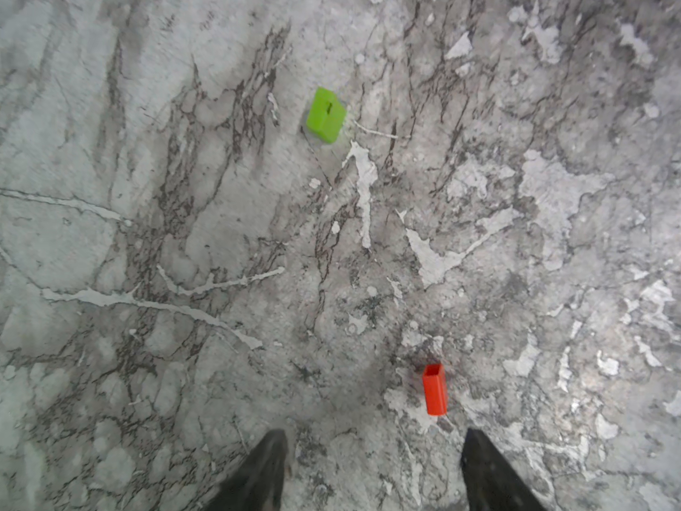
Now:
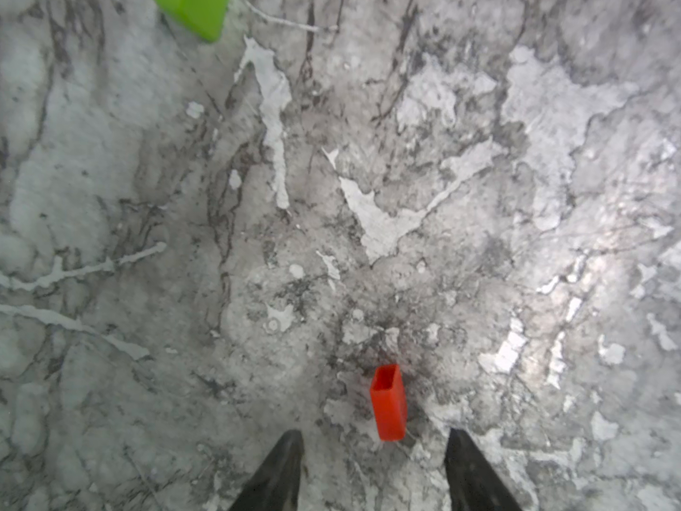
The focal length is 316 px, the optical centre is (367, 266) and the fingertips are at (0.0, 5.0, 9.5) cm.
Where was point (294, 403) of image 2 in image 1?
[362, 390]
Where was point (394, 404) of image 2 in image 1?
[439, 395]
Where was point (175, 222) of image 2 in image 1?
[292, 253]
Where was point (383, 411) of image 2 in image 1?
[431, 400]
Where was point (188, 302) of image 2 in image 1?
[294, 309]
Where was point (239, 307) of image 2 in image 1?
[329, 314]
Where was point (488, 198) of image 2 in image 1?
[509, 246]
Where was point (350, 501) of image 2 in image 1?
[400, 475]
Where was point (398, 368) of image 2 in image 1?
[442, 367]
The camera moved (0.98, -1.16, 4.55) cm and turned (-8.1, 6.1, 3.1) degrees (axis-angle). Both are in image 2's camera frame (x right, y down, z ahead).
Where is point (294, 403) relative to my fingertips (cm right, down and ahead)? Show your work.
Same point in image 1: (362, 390)
Lens distortion: small
With the camera's turn undone = (362, 390) rotated by (8.1, -6.1, -3.1) degrees = (334, 342)
Parallax in y = 342 − 403 = -61 px
Pixels from centre = 342 − 266 = 76 px
Depth = (focal length × move down − pixels from centre × move ahead) / parallax = (316 × (-1.16) − 76 × 4.55) / (-61) = (-366.56 − 345.8) / (-61) = -712.36 / (-61) = 11.7 cm
Right of the camera ≈ -2.7 cm
Down from the camera ≈ 4.8 cm
Offset = (right, down, depth) − fingertips = (-2.7, 4.8, 11.7) − (0.0, 5.0, 9.5) = (-2.7, -0.2, 2.2) cm
If I closed now, would that point be between the fingertips? no
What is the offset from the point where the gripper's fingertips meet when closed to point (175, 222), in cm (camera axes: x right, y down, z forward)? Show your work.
Same point in image 1: (292, 253)
Lens distortion: small
With the camera's turn undone = (292, 253) rotated by (8.1, -6.1, -3.1) degrees = (252, 212)
Parallax in x = 252 − 175 = 77 px
Pixels from centre = 252 − 367 = -115 px
Depth = (focal length × move right − pixels from centre × move ahead) / parallax = (316 × 0.98 − (-115) × 4.55) / 77 = (309.68 − (-523.25)) / 77 = 832.93 / 77 = 10.8 cm
Right of the camera = (x − centre x) × depth / focal length = (175 − 367) × 10.8 / 316 = -6.6 cm
Down from the camera = (y − centre y) × depth / focal length = (222 − 266) × 10.8 / 316 = -1.5 cm
Offset = (right, down, depth) − fingertips = (-6.6, -1.5, 10.8) − (0.0, 5.0, 9.5) = (-6.6, -6.5, 1.3) cm
If I closed now, would that point be between the fingertips? no
